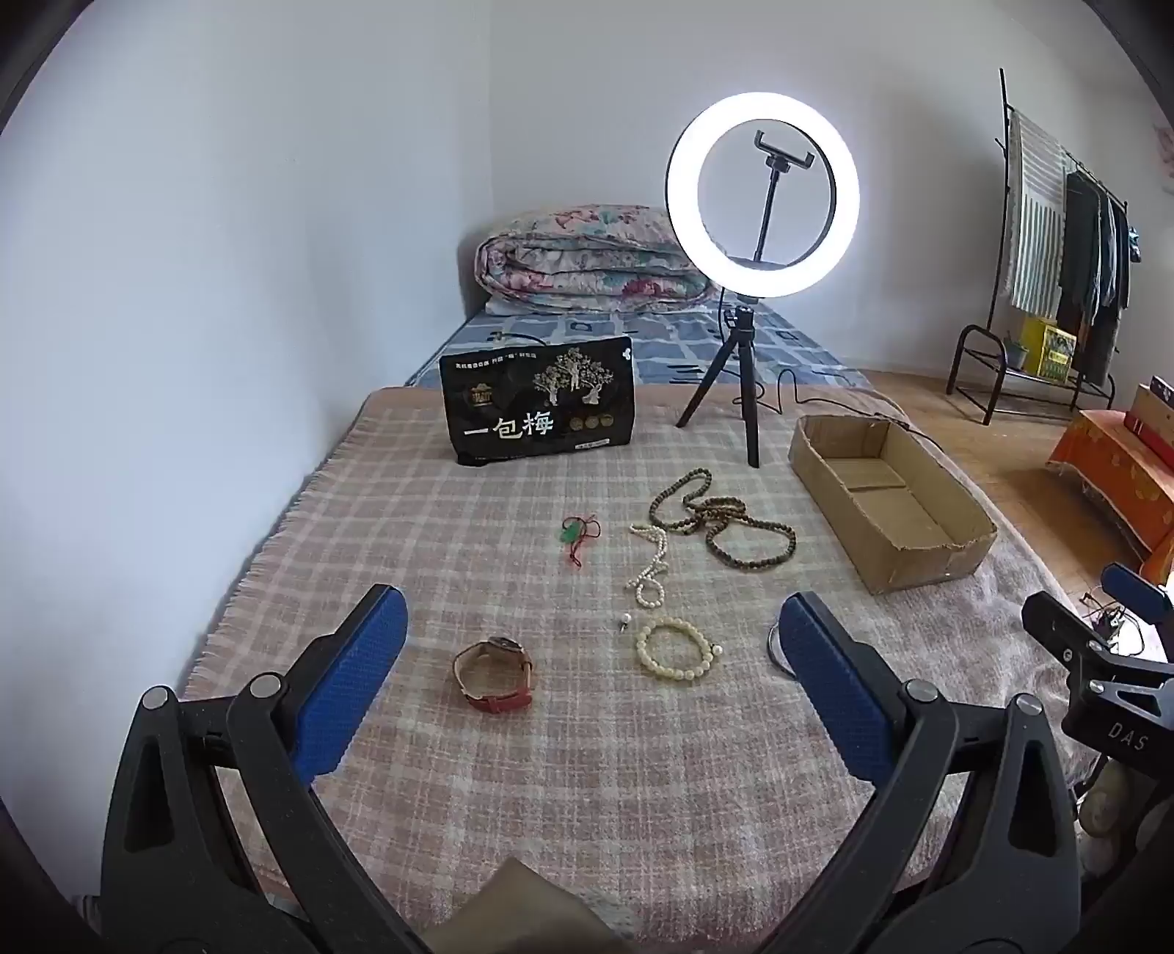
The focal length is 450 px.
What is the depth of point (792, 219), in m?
1.55
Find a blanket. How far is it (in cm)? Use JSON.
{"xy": [621, 260], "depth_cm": 123.1}
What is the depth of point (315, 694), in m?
0.06
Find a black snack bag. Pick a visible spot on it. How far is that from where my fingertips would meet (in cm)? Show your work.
Where the fingertips would meet: at (587, 580), depth: about 13.1 cm
Black snack bag: at (519, 398), depth: about 54.7 cm
Ahead = object depth - fingertip depth = 54.7 - 13.1 = 41.6 cm
Right of the fingertips: about -8.3 cm
Down from the fingertips: about -11.3 cm
Straight-line distance = sqrt(ahead^2 + right^2 + down^2) = sqrt(41.6^2 + (-8.3)^2 + (-11.3)^2) = 43.9 cm
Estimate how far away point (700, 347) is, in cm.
104.0
